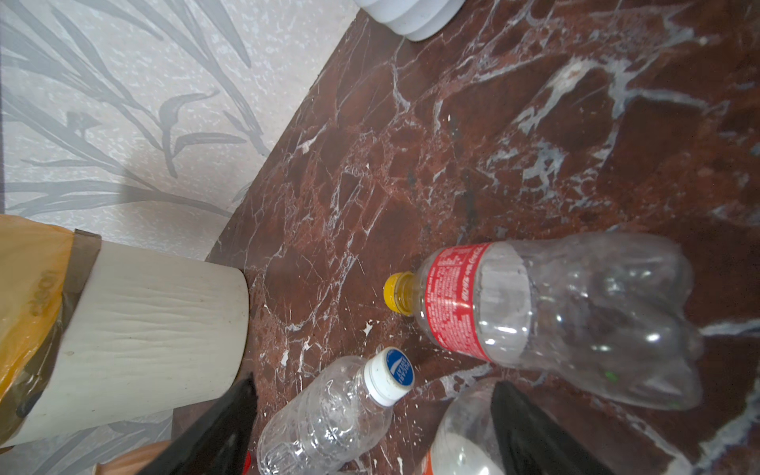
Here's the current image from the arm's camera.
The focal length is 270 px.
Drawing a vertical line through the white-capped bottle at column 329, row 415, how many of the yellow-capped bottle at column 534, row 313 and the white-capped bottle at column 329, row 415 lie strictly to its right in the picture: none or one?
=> one
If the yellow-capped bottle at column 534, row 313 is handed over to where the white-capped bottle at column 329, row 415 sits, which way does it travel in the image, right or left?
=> left
